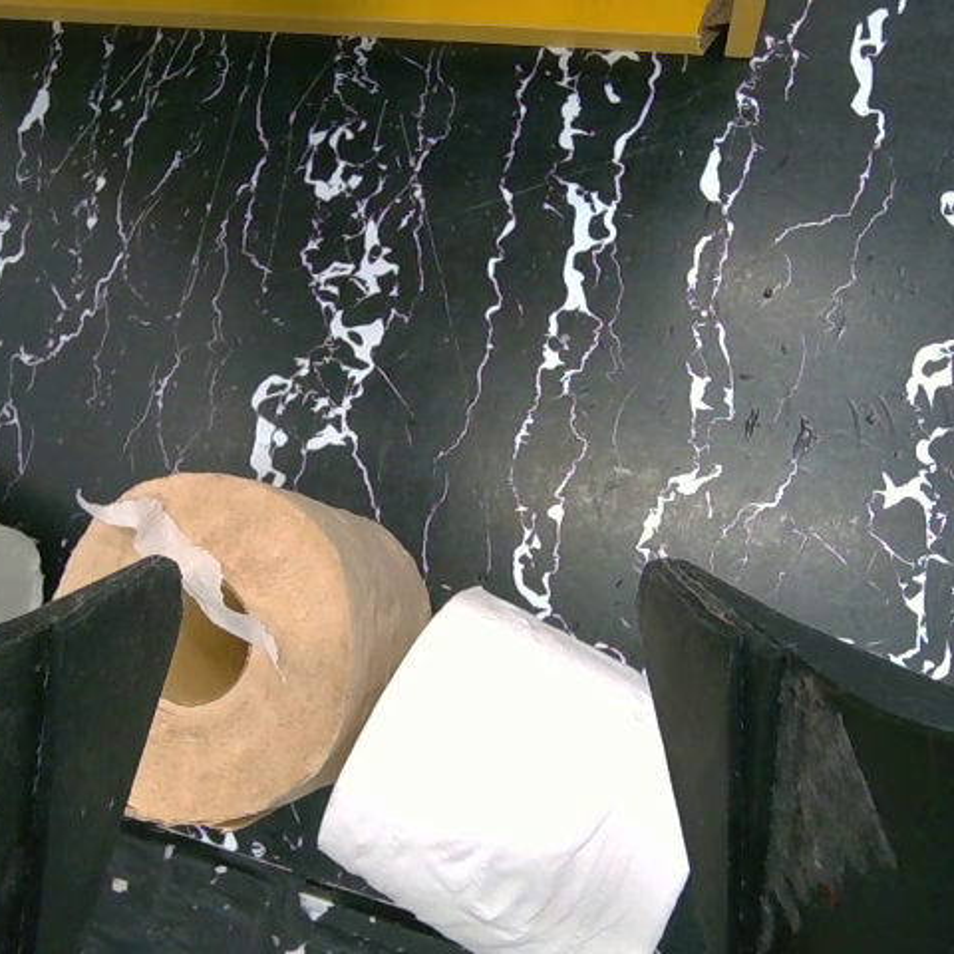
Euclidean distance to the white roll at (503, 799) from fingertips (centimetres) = 10.7
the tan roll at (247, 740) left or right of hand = left
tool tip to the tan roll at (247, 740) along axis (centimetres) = 1.0
